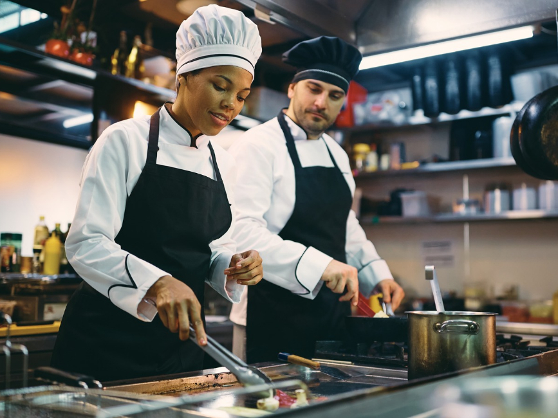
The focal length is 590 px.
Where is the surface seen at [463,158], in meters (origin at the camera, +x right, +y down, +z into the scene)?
(1.33, -0.37, 4.29)

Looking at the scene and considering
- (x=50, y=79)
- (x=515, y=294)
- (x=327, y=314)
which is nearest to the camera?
(x=327, y=314)

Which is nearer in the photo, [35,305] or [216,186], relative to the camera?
[216,186]

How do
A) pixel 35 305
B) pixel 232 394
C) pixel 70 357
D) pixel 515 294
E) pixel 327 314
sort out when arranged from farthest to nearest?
pixel 515 294 → pixel 35 305 → pixel 327 314 → pixel 70 357 → pixel 232 394

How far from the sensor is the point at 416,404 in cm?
86

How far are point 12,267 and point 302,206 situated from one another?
5.98 feet

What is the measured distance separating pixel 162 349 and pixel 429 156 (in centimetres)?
361

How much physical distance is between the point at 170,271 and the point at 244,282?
7.4 inches

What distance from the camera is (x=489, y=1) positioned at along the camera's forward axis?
7.62 feet

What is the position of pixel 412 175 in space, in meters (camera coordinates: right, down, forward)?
(1.08, -0.27, 4.77)

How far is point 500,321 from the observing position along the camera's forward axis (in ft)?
12.3

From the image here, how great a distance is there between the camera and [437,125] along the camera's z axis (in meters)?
4.58

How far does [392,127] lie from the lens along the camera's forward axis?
15.2ft

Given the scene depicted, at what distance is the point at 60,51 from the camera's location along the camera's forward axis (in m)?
3.19

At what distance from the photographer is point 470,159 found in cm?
426

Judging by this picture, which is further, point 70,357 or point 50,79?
point 50,79

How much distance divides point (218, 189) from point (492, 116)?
3101 millimetres

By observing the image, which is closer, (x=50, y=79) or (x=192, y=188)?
(x=192, y=188)

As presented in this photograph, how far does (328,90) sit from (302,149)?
0.78 ft

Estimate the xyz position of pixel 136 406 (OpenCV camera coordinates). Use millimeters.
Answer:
(-195, 271, 816)

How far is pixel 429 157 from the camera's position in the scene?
468 cm

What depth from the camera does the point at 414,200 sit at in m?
4.44

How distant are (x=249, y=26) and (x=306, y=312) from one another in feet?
3.09
